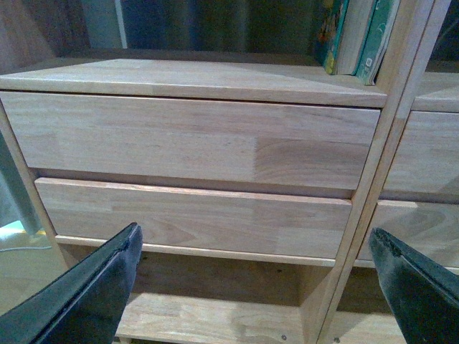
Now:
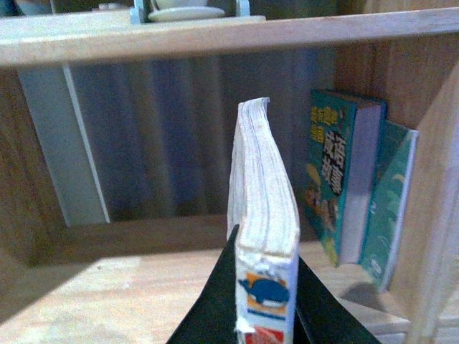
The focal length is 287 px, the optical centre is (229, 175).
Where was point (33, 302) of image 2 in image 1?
[57, 66]
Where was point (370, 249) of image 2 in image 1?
[367, 48]
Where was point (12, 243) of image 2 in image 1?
[40, 16]
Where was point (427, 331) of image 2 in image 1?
[402, 112]
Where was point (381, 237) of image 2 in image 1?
[380, 25]
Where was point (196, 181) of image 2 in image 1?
[215, 23]
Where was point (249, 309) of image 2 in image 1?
moved
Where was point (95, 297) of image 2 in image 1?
[109, 69]
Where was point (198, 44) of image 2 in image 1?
out of view
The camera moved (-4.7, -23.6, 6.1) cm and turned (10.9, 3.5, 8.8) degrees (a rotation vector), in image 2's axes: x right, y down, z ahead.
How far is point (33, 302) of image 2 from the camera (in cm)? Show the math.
Same point in image 1: (57, 66)
Lens distortion: small
Without the rotation = (57, 66) rotated by (-10.9, -3.5, -8.8) degrees = (30, 150)
Shift in y = 150 - 302 = -152 px
Pixels from centre = 150 - 175 = -25 px
Depth = (focal length * move down - pixels from centre * move ahead) / shift = (287 * (-23.6) - (-25) * 6.1) / (-152) = (-6773.2 - (-152.5)) / (-152) = -6620.7 / (-152) = 43.6 cm
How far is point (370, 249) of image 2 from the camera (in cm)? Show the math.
Same point in image 1: (367, 48)
Lens distortion: small
Without the rotation = (367, 48) rotated by (-10.9, -3.5, -8.8) degrees = (323, 95)
Shift in y = 95 - 249 = -154 px
Pixels from centre = 95 - 175 = -80 px
Depth = (focal length * move down - pixels from centre * move ahead) / shift = (287 * (-23.6) - (-80) * 6.1) / (-154) = (-6773.2 - (-488)) / (-154) = -6285.2 / (-154) = 40.8 cm
